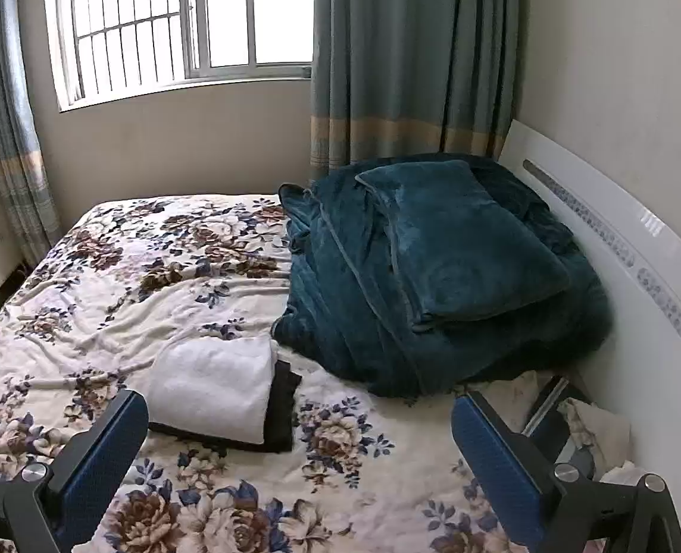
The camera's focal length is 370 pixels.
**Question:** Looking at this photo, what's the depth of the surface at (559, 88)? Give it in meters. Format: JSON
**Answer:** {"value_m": 1.044}

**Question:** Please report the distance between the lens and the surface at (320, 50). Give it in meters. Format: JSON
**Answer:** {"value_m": 1.257}

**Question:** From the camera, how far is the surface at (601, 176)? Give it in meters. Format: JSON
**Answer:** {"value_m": 0.872}

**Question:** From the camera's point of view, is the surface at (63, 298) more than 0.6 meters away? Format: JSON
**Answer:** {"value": true}

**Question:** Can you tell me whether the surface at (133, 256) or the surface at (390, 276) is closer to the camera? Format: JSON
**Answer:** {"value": "surface at (390, 276)"}

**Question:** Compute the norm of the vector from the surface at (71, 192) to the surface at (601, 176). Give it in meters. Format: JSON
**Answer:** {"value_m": 2.461}

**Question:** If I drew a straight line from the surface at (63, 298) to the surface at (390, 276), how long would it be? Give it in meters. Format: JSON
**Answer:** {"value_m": 0.998}

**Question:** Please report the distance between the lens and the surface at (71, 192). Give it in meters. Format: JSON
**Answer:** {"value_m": 1.634}

